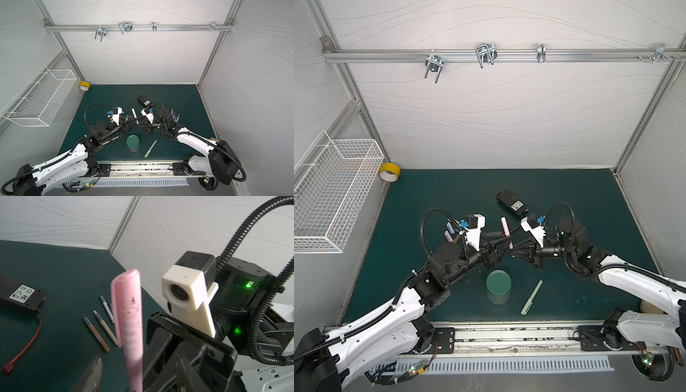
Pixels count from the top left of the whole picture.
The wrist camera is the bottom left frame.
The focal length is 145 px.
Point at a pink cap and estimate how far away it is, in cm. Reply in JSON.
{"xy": [127, 309], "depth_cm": 7.8}
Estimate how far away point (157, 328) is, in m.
0.168
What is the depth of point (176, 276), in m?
0.123
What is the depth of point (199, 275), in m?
0.115
